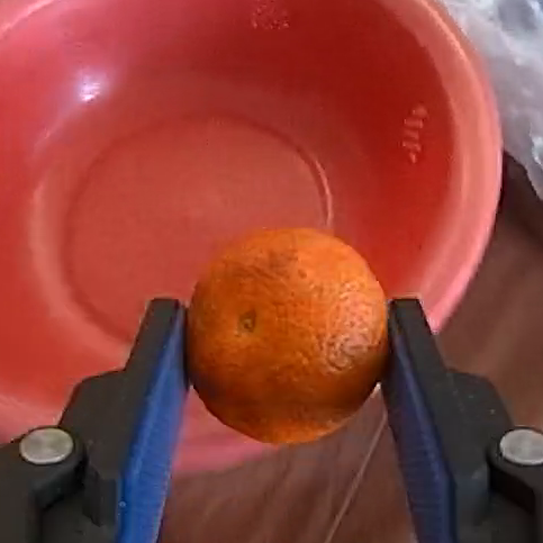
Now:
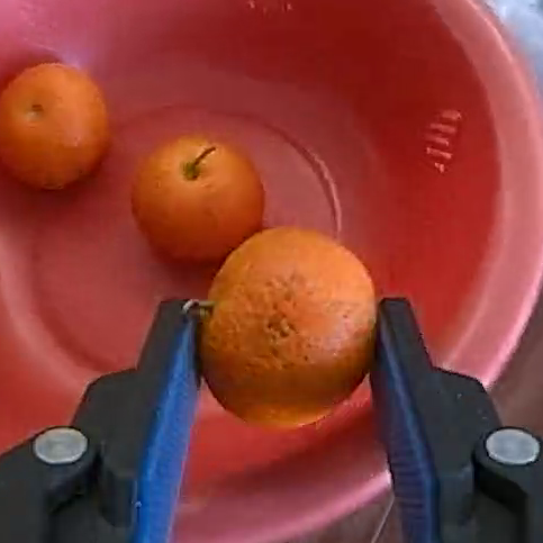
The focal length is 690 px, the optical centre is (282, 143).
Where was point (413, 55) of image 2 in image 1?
[388, 63]
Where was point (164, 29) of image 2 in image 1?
[179, 48]
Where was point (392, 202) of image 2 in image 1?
[374, 192]
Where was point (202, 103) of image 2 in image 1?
[213, 113]
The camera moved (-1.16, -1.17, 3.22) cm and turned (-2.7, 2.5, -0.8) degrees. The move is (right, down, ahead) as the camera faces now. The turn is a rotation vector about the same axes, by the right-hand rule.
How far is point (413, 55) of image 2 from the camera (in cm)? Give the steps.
Match in image 1: (388, 63)
Lens distortion: small
With the camera's turn undone = (388, 63) rotated by (2.7, -2.5, 0.8) degrees = (359, 32)
Shift in x = 359 − 413 = -54 px
Pixels from centre = 359 − 282 = 77 px
Depth = (focal length × move right − pixels from centre × move ahead) ÷ shift = (690 × (-1.16) − 77 × 3.22) ÷ (-54) = (-800.4 − 247.94) ÷ (-54) = -1048.34 ÷ (-54) = 19.4 cm
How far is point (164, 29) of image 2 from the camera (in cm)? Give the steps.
Match in image 1: (179, 48)
Lens distortion: small
With the camera's turn undone = (179, 48) rotated by (2.7, -2.5, 0.8) degrees = (149, 12)
Shift in y = 12 − 29 = -17 px
Pixels from centre = 12 − 143 = -131 px
Depth = (focal length × move down − pixels from centre × move ahead) ÷ shift = (690 × (-1.17) − (-131) × 3.22) ÷ (-17) = (-807.3 − (-421.82)) ÷ (-17) = -385.48 ÷ (-17) = 22.7 cm
